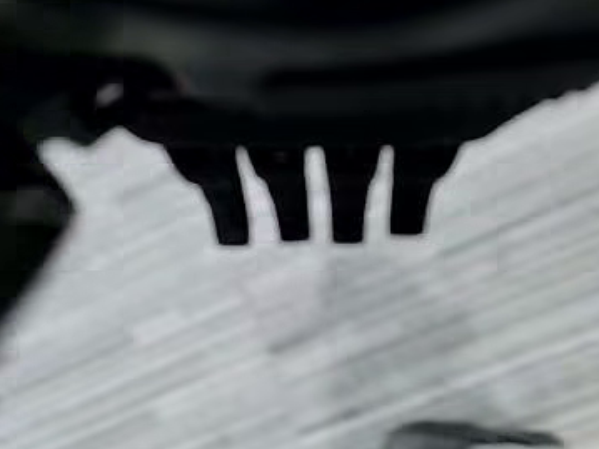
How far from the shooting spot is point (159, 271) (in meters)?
0.719

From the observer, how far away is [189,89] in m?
0.071

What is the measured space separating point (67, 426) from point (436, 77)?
80.3 cm

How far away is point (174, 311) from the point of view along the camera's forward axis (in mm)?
705

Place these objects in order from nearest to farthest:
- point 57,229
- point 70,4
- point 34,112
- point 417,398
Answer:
point 70,4
point 34,112
point 57,229
point 417,398

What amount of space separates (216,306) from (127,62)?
2.059ft

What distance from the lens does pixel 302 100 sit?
0.072m

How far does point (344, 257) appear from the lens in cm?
65.5

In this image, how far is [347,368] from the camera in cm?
63.6

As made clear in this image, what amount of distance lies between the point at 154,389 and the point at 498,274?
1.592 ft

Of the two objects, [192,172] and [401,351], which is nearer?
[192,172]

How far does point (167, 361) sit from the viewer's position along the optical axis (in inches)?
27.49

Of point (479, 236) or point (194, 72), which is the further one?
point (479, 236)

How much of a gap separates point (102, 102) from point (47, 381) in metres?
0.760

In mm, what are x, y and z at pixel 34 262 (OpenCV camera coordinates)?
(-72, 11, 142)

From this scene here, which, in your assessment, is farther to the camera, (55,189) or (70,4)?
(55,189)

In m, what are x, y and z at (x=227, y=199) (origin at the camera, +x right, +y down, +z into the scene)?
(-0.024, -0.008, 0.175)

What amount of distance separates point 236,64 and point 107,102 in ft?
0.134

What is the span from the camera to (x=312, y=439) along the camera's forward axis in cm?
63.5

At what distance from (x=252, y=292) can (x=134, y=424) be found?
0.249 metres

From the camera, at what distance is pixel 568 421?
0.564 meters

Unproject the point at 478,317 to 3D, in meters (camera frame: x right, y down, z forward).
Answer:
(0.222, 0.116, 0.604)

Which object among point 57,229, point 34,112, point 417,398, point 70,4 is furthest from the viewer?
point 417,398
